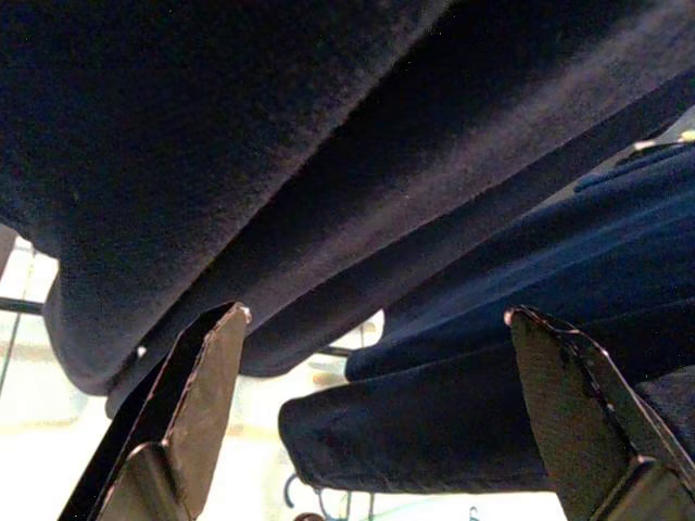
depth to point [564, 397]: 8.6 centimeters
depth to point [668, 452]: 6.4 centimeters
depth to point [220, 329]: 8.9 centimeters
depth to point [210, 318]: 9.2 centimeters
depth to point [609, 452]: 7.0 centimeters
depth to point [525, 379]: 10.5 centimeters
